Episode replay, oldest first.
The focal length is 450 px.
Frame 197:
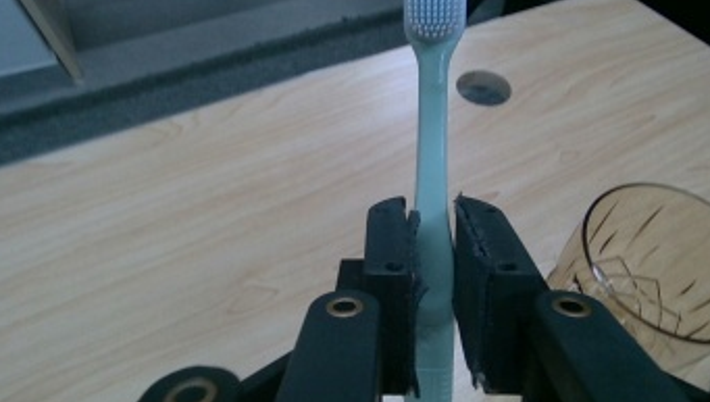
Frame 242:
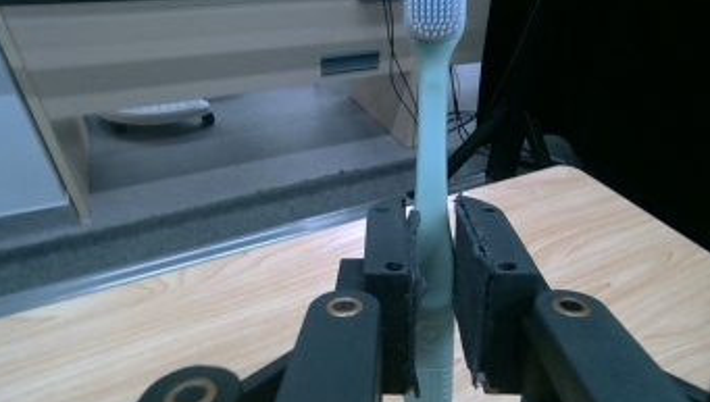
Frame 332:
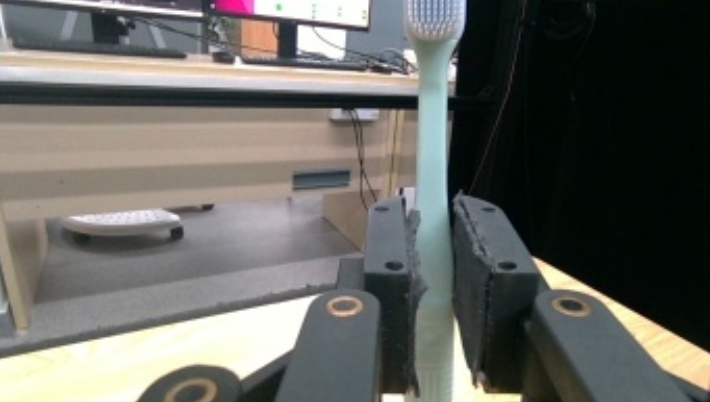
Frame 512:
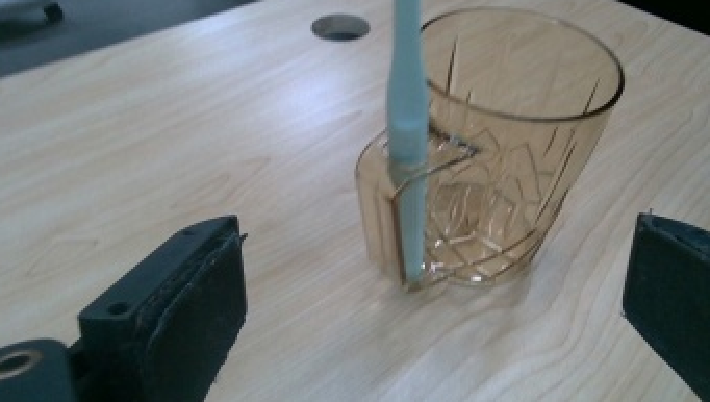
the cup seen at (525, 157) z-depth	147 millimeters
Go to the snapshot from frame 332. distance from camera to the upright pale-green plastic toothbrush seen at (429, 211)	102 millimeters
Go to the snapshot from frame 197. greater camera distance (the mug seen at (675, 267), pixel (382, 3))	pixel (382, 3)
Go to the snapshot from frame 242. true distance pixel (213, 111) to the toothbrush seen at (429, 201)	2202 millimeters
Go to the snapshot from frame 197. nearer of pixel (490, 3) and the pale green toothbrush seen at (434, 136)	the pale green toothbrush seen at (434, 136)
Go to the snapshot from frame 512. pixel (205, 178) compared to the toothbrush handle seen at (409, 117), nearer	the toothbrush handle seen at (409, 117)
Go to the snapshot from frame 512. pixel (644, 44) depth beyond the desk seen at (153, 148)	88 millimeters
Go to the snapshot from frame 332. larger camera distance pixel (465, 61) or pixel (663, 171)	pixel (465, 61)
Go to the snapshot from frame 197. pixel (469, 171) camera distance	344 millimeters
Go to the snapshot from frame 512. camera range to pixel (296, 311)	205 millimeters
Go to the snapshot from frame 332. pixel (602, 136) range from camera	1284 millimeters
